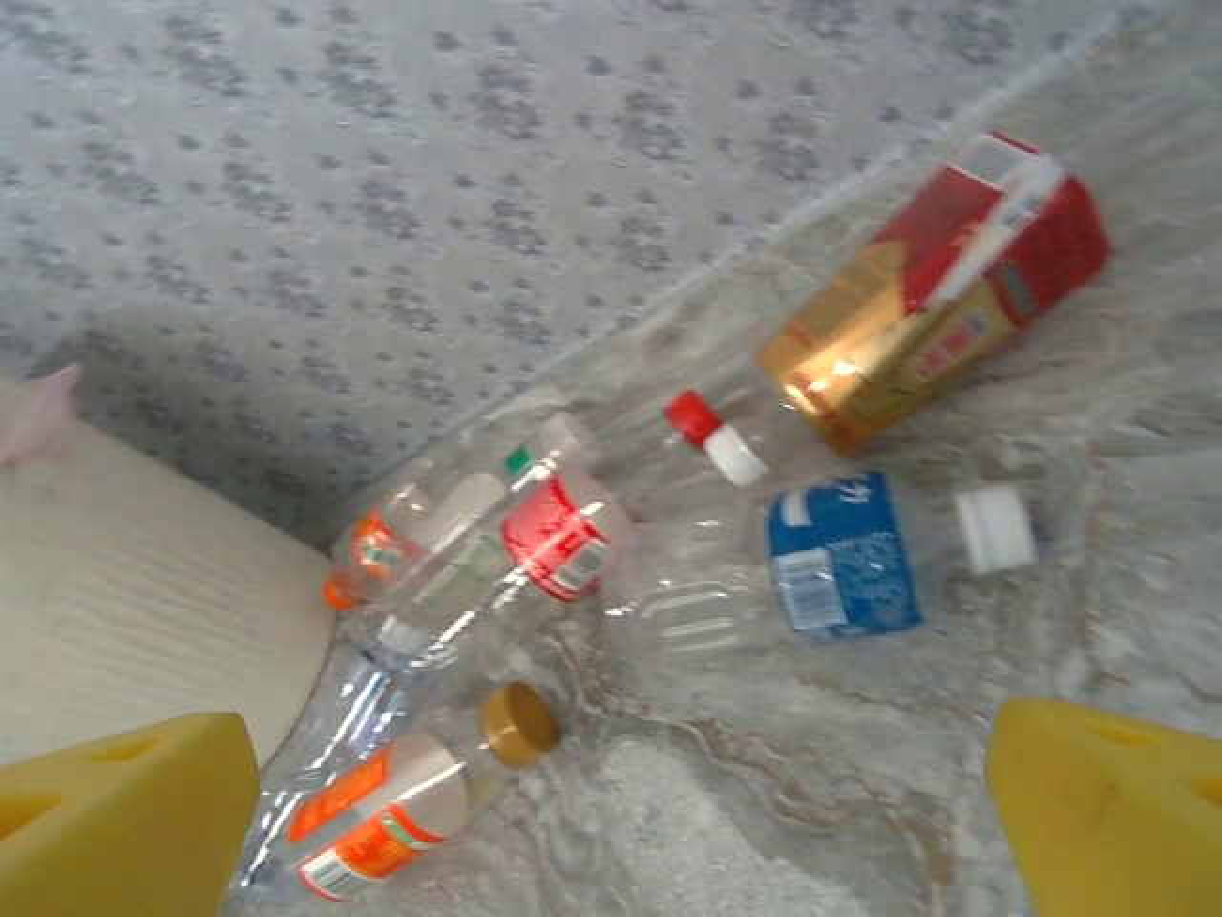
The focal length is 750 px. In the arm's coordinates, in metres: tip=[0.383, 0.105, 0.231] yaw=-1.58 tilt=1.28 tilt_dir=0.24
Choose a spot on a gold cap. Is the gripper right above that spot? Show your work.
Gold cap: at (520, 726)
Going straight down, the gripper lands: below the picture
Offset right in the picture: about -0.204 m
Offset up in the picture: about 0.115 m
Picture right, in the arm's axes = (cos(yaw), sin(yaw)) = (cos(-1.58), sin(-1.58)) = (-0.009, -1.000)
Picture up, in the arm's axes = (-sin(yaw), cos(yaw)) = (1.000, -0.009)
Move = offset right * picture right + offset up * picture up = -0.204 * (-0.009, -1.000) + 0.115 * (1.000, -0.009) = (0.117, 0.203) m
Target = tip + move = (0.383, 0.105) + (0.117, 0.203) = (0.500, 0.308) m
Length of the move = sqrt(0.117^2 + 0.203^2) = 0.234 m
Lined up (within 0.02 m)? 0.234 >= 0.02, so no
